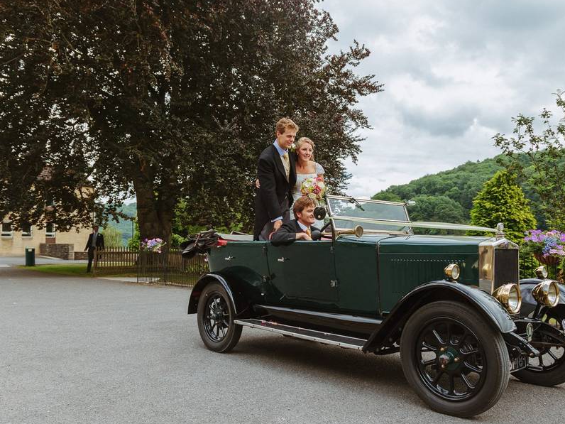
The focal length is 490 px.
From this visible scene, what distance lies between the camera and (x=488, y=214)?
14.9 meters

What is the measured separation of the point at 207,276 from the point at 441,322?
124 inches

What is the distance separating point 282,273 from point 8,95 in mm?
14622

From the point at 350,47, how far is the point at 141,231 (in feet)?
35.2

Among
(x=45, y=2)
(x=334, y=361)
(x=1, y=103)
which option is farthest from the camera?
(x=1, y=103)

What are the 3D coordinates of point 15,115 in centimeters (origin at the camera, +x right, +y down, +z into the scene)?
(-868, -315, 1618)

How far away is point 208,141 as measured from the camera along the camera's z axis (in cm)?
1553

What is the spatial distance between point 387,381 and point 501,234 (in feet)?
5.58

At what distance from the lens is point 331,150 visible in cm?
1775

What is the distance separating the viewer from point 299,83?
16674 millimetres

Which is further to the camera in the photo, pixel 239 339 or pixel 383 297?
pixel 239 339

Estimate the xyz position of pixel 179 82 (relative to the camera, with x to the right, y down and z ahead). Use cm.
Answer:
(-367, -462, 1749)

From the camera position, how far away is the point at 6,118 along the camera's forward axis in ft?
53.9

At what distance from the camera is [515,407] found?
3827 mm

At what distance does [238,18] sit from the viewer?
16.3 m

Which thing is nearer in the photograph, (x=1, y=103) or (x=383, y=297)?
(x=383, y=297)

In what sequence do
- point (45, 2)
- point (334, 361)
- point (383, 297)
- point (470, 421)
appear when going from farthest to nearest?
point (45, 2), point (334, 361), point (383, 297), point (470, 421)

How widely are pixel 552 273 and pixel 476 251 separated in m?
5.91

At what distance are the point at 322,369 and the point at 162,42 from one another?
39.9ft

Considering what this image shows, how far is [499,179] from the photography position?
49.0ft

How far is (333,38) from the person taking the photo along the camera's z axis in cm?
1893

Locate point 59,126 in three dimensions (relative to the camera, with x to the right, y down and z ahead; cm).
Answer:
(-758, -293, 1687)

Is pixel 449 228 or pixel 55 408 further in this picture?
pixel 449 228
